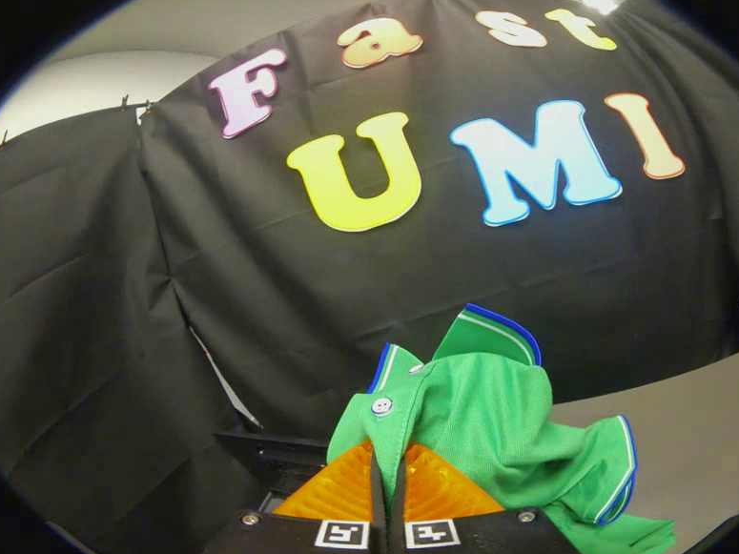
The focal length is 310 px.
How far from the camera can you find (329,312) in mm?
789

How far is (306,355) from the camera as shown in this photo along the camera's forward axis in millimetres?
806

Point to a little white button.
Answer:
(382, 406)

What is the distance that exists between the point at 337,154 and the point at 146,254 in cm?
63.0

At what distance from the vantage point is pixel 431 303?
2.455 ft

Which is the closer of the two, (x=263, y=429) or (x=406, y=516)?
(x=406, y=516)

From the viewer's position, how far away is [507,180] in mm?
653

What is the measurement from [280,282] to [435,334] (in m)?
0.424

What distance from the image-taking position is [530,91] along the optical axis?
1.843ft

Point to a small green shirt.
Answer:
[496,420]

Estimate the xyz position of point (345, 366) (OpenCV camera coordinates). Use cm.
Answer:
(-6.7, 27.2, 80.1)

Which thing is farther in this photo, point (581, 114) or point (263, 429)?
point (263, 429)

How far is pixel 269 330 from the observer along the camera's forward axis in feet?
2.629

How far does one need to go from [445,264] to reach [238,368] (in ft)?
2.127

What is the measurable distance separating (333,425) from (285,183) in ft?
2.573

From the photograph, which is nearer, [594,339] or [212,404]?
[594,339]

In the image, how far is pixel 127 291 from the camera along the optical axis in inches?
26.91

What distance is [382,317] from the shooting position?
77.2 centimetres

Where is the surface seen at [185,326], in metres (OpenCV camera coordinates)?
(-0.534, 0.147, 0.780)
